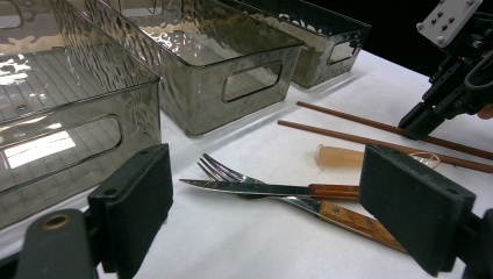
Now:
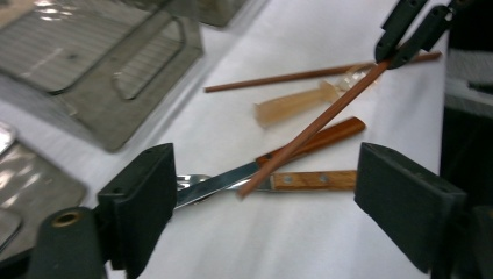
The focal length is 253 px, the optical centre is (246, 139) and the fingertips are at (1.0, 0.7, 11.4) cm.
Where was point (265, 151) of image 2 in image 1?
[319, 182]
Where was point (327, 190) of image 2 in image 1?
[370, 235]
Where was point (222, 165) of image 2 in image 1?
[276, 180]
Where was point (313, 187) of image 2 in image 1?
[357, 226]
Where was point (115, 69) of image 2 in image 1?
[230, 74]
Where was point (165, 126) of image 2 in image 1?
[238, 135]
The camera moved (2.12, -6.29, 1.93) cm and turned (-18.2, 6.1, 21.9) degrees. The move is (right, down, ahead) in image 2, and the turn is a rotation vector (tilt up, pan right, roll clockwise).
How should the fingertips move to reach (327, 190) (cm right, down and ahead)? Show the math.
In image 1: (370, 235)
Lens distortion: small
Without the rotation = (370, 235) rotated by (18.2, -6.1, -21.9) degrees = (344, 107)
Shift in y = 107 - 190 = -83 px
Pixels from centre = 107 - 139 = -32 px
Depth = (focal length · move down - pixels from centre · move ahead) / shift = (253 · (-6.29) - (-32) · 1.93) / (-83) = (-1591.37 - (-61.76)) / (-83) = -1529.61 / (-83) = 18.4 cm
Right of the camera = (x - centre x) · depth / focal length = (327 - 246) · 18.4 / 253 = 5.9 cm
Down from the camera = (y - centre y) · depth / focal length = (190 - 139) · 18.4 / 253 = 3.7 cm
Offset = (right, down, depth) - fingertips = (5.9, 3.7, 18.4) - (1.0, 0.7, 11.4) = (4.9, 3.0, 7.0) cm
If I closed now, would that point be between the fingertips? no
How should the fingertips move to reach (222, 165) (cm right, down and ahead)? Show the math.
In image 1: (276, 180)
Lens distortion: small
Without the rotation = (276, 180) rotated by (18.2, -6.1, -21.9) degrees = (247, 92)
Shift in y = 92 - 165 = -73 px
Pixels from centre = 92 - 139 = -47 px
Depth = (focal length · move down - pixels from centre · move ahead) / shift = (253 · (-6.29) - (-47) · 1.93) / (-73) = (-1591.37 - (-90.71)) / (-73) = -1500.66 / (-73) = 20.6 cm
Right of the camera = (x - centre x) · depth / focal length = (222 - 246) · 20.6 / 253 = -2.0 cm
Down from the camera = (y - centre y) · depth / focal length = (165 - 139) · 20.6 / 253 = 2.1 cm
Offset = (right, down, depth) - fingertips = (-2.0, 2.1, 20.6) - (1.0, 0.7, 11.4) = (-3.0, 1.4, 9.2) cm
If I closed now, would that point be between the fingertips? no
